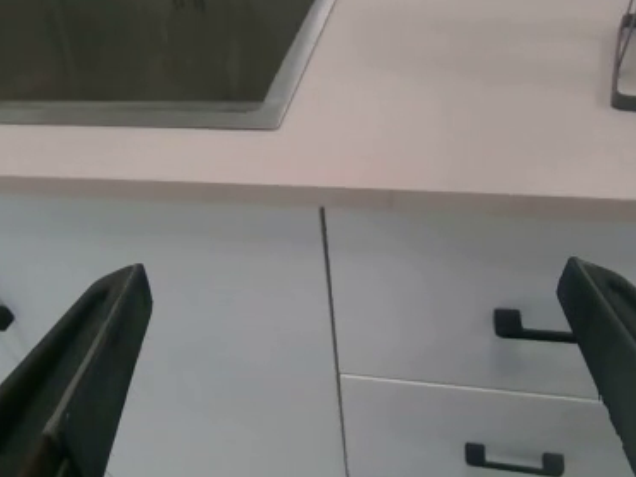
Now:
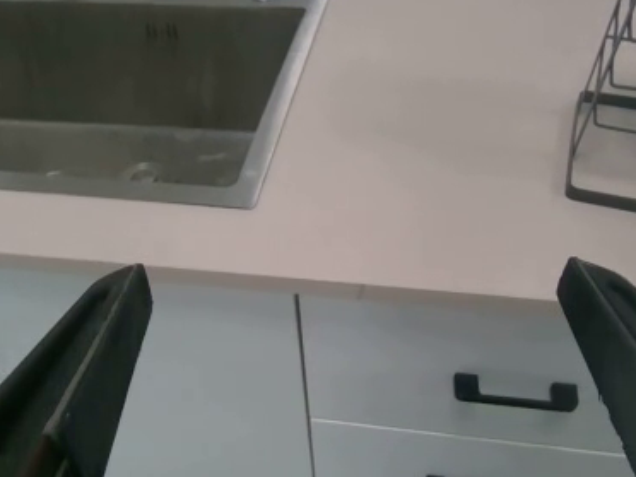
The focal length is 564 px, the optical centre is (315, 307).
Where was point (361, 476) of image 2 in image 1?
[396, 446]
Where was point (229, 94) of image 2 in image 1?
[255, 62]
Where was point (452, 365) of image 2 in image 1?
[491, 297]
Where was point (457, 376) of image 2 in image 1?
[497, 314]
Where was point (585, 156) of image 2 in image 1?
[631, 73]
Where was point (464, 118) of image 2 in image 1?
[497, 48]
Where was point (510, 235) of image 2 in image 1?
[552, 142]
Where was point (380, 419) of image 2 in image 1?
[415, 372]
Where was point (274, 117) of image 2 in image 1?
[299, 53]
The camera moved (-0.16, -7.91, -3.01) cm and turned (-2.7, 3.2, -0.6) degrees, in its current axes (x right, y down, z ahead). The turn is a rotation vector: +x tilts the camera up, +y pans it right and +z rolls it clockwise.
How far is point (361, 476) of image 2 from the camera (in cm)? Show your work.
Same point in image 1: (396, 446)
Lens distortion: small
With the camera's turn undone = (396, 446) rotated by (2.7, -3.2, 0.6) degrees = (362, 418)
Shift in y = 418 - 476 = -58 px
Pixels from centre = 418 - 307 = 111 px
Depth = (focal length * move down - pixels from centre * move ahead) / shift = (564 * (-7.91) - 111 * (-3.01)) / (-58) = (-4461.24 - (-334.11)) / (-58) = -4127.13 / (-58) = 71.2 cm
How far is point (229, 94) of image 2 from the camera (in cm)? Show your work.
Same point in image 1: (255, 62)
Lens distortion: small
With the camera's turn undone = (255, 62) rotated by (2.7, -3.2, 0.6) degrees = (224, 27)
Shift in y = 27 - 94 = -67 px
Pixels from centre = 27 - 307 = -280 px
Depth = (focal length * move down - pixels from centre * move ahead) / shift = (564 * (-7.91) - (-280) * (-3.01)) / (-67) = (-4461.24 - 842.8) / (-67) = -5304.04 / (-67) = 79.2 cm
